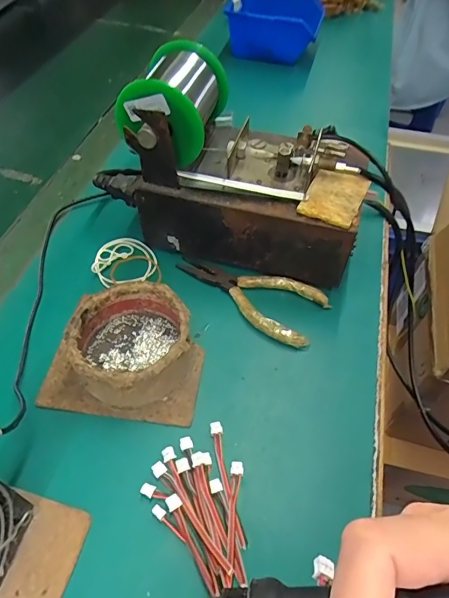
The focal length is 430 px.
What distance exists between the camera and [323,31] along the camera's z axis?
76.1cm

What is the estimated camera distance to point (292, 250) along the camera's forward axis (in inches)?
13.49

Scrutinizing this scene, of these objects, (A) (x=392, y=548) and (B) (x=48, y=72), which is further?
(B) (x=48, y=72)

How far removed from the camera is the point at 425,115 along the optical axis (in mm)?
1317

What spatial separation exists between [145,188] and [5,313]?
15.2 cm

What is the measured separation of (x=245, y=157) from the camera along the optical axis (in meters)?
0.352

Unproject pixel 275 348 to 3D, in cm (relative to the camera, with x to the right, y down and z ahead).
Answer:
(4.0, 3.9, 33.1)

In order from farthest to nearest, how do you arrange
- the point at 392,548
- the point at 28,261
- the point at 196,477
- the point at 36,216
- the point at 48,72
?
the point at 48,72 > the point at 36,216 > the point at 28,261 > the point at 196,477 > the point at 392,548

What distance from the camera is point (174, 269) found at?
1.228 ft

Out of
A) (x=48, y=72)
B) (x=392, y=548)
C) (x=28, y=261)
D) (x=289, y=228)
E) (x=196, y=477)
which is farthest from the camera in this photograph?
(x=48, y=72)

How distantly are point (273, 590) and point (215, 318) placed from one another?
0.747 feet

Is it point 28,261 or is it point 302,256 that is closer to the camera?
point 302,256

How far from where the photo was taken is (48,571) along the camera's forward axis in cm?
23.6

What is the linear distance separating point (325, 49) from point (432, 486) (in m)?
0.845

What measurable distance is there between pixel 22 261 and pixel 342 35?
26.08 inches

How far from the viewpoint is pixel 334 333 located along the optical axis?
344mm

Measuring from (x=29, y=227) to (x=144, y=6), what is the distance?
0.746 meters

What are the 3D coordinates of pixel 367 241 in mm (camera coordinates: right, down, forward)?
(137, -55, 406)

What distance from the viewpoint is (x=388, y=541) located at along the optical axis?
122 mm

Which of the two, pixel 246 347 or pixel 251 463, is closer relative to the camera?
pixel 251 463

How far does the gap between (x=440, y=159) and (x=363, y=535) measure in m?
1.153

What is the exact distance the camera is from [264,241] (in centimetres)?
34.4

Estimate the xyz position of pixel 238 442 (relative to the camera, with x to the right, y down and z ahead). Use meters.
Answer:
(0.009, 0.096, 0.283)
